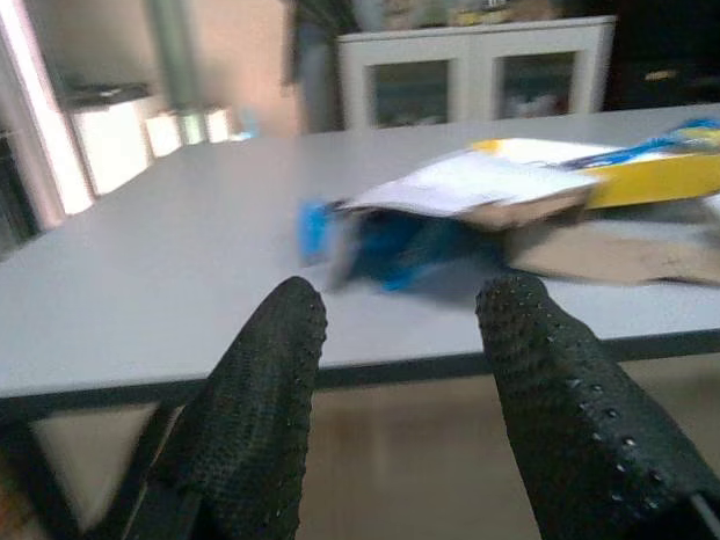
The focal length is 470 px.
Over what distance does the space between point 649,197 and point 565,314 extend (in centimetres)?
34.3

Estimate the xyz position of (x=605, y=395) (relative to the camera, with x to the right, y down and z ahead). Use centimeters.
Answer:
(3.3, 1.7, 6.1)

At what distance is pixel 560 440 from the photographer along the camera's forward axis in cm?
6.5

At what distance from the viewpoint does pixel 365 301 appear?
0.937 feet

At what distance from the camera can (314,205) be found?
36.7 cm

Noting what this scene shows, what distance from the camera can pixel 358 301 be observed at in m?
0.286

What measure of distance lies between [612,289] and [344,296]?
0.162 meters

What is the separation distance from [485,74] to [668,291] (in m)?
1.103

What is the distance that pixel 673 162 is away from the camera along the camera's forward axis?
1.134 feet

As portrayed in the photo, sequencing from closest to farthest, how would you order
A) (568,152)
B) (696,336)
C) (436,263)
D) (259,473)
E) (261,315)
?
(259,473) < (261,315) < (696,336) < (436,263) < (568,152)

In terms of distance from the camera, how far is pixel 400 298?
28.6cm

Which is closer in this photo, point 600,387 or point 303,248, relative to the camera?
point 600,387

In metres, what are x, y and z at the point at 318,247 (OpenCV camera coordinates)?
(-0.030, -0.016, 0.335)

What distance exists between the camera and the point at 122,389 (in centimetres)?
23.9

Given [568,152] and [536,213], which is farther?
[568,152]

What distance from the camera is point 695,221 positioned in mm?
349

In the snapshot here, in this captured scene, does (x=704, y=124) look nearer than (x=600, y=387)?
No

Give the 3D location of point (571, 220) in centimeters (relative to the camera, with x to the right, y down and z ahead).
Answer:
(14.8, -3.5, 32.5)

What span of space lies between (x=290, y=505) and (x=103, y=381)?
21.0 cm

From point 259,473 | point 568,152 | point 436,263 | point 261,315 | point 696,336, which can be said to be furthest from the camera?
point 568,152

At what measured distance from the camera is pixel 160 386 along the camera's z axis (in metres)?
0.239
